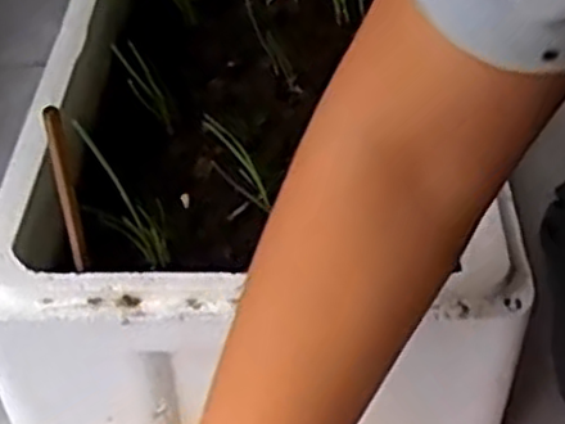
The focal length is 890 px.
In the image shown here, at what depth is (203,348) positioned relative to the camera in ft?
1.58

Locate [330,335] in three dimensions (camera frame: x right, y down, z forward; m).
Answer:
(0.018, 0.046, 0.334)

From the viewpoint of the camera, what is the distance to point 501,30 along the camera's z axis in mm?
269

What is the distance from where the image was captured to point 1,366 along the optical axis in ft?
1.61

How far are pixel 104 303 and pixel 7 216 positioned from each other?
85mm

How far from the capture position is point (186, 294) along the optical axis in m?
0.46

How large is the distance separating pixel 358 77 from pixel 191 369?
0.744 feet

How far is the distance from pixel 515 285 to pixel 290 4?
381 millimetres

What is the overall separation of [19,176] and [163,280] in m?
0.13

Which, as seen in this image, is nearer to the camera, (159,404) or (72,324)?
(72,324)

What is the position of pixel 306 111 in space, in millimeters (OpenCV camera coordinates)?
(18, -75, 664)

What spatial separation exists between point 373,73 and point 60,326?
228mm

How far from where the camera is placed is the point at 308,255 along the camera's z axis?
0.34 metres

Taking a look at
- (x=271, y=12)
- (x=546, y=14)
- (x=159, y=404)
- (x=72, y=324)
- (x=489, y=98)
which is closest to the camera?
(x=546, y=14)

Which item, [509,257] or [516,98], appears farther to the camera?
[509,257]

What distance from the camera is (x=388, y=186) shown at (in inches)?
12.55

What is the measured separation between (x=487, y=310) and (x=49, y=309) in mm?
223

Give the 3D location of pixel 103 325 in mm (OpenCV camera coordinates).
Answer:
(-91, 58, 464)

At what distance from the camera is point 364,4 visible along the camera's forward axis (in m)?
0.73

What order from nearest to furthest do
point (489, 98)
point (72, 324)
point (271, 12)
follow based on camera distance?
point (489, 98)
point (72, 324)
point (271, 12)

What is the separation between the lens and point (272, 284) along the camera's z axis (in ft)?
1.14

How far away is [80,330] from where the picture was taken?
0.47 meters

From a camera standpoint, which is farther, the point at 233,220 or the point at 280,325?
the point at 233,220
